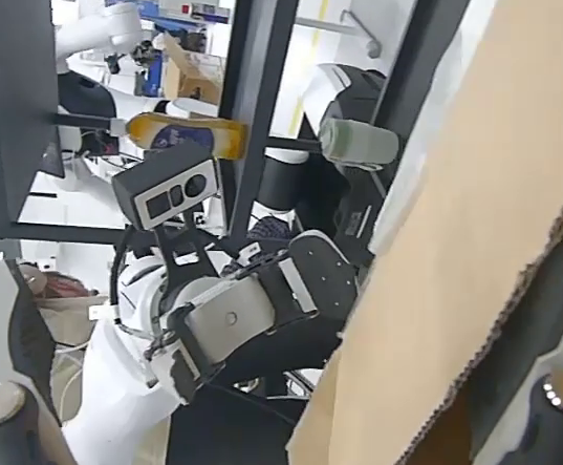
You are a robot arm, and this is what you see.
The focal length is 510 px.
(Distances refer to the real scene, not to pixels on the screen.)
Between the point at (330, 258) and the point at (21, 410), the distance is 24.2 centimeters.
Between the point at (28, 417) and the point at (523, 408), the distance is 7.3 centimeters.
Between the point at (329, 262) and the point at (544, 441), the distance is 24.4 centimeters.
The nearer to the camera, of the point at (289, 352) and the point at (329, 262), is the point at (329, 262).
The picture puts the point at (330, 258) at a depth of 31.0 centimeters.
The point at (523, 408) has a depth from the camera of 7.3 centimeters.
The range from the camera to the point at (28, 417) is 7.8 centimeters.
